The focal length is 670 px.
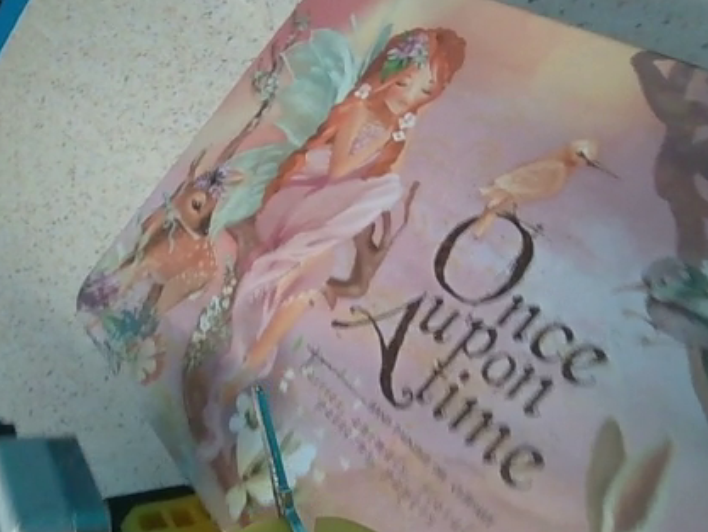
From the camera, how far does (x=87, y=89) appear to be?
495mm

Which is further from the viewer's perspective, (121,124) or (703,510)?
(121,124)

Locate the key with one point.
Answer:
[275, 463]

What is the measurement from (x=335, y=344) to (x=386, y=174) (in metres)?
0.06

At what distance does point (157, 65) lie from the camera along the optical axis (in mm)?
458

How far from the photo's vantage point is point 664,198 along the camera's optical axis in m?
0.17

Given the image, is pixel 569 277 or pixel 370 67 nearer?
pixel 569 277

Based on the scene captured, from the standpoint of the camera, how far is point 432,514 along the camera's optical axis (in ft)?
0.54

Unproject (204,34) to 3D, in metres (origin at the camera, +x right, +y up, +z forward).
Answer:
(-0.099, 0.152, 0.442)

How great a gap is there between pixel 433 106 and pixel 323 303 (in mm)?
70

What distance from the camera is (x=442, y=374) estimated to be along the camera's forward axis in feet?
0.58

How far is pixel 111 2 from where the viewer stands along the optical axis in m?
0.53

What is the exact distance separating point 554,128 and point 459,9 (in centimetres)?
5.9

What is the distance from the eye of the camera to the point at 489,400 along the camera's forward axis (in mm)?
168

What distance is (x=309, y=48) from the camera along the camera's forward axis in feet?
0.82

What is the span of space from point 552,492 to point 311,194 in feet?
0.39

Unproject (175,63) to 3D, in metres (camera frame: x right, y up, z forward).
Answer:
(-0.121, 0.136, 0.448)

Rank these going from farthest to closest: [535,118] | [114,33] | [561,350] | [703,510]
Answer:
[114,33], [535,118], [561,350], [703,510]
